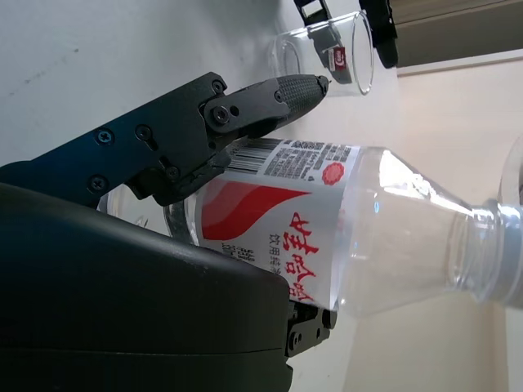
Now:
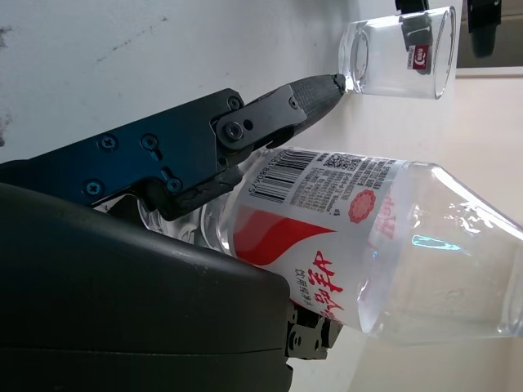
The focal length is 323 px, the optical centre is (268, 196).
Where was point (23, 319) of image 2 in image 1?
on the gripper
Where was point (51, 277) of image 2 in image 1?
on the gripper
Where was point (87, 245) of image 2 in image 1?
on the gripper
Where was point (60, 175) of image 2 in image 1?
on the gripper
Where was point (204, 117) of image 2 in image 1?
on the gripper
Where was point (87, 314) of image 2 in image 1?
on the gripper
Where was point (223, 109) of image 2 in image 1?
on the gripper
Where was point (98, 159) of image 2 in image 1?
on the gripper
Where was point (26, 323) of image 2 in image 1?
on the gripper
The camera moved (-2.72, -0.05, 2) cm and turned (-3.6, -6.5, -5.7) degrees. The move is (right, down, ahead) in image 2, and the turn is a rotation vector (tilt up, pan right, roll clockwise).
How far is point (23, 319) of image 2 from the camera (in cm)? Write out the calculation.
Same point in image 1: it moves with the camera, so can't triangulate
Depth ~ 4.7 cm
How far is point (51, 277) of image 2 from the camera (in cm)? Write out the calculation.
Same point in image 1: it moves with the camera, so can't triangulate
Depth ~ 4.9 cm
